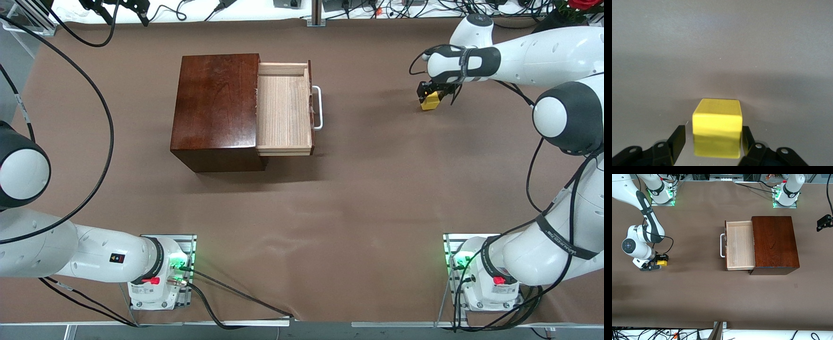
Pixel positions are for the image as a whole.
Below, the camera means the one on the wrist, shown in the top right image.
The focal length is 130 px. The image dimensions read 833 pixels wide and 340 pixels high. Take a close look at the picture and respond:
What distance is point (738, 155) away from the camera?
136 millimetres

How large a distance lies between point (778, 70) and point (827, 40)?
0.07 meters

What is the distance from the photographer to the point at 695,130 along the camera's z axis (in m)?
0.13

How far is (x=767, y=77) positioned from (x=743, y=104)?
46 mm

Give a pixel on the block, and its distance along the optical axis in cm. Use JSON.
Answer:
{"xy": [717, 119], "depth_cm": 12.8}

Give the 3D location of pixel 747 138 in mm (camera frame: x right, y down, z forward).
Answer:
(23, 52, 125)

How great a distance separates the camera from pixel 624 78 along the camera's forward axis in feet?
0.58

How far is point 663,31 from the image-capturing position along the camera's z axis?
0.530 feet

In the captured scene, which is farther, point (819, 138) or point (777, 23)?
point (819, 138)

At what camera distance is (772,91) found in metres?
0.17

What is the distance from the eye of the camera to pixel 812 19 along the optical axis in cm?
15.2

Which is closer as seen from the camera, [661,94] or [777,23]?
[777,23]

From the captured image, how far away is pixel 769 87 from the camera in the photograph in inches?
6.73

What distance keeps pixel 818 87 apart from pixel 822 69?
0.02 metres

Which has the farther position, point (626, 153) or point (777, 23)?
point (777, 23)

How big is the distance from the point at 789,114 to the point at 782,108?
0.01 metres

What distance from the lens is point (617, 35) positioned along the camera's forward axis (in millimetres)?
165

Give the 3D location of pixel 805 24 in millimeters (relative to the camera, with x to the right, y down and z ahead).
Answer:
(95, -68, 154)
